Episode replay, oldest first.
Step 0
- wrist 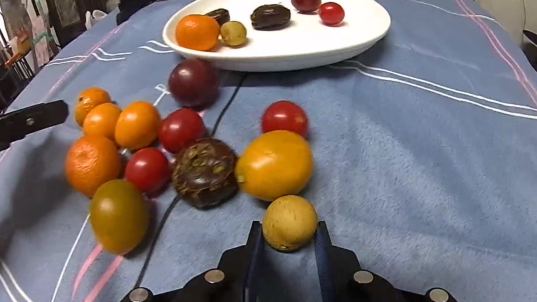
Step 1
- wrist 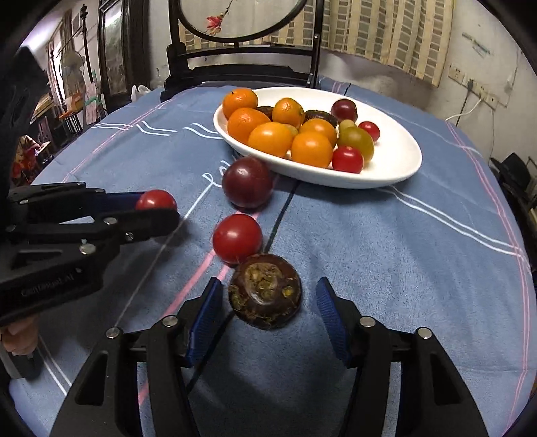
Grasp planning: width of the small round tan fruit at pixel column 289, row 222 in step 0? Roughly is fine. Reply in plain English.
Just about 24 mm.
